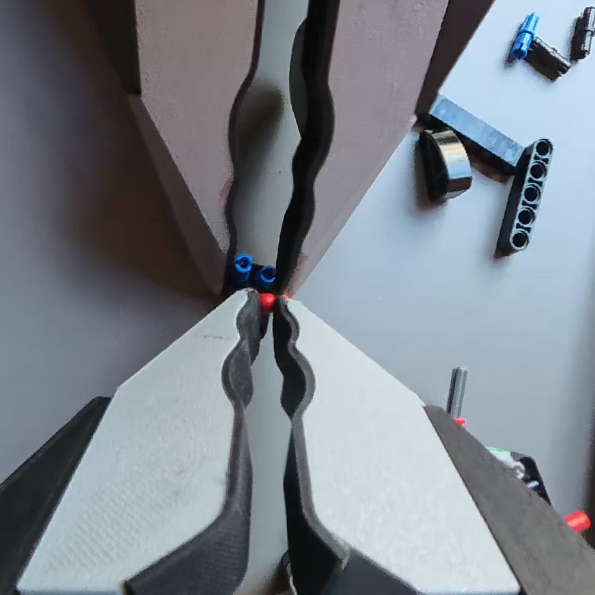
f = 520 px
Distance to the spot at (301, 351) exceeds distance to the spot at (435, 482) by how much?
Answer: 0.032 m
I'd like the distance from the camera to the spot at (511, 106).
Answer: 0.194 m
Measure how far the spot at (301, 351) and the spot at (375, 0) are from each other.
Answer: 0.074 m
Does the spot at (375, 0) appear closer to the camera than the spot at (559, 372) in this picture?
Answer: yes
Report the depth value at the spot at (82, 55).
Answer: 0.170 m
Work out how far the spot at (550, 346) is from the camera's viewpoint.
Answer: 0.185 m
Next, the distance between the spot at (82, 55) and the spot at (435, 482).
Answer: 0.164 m
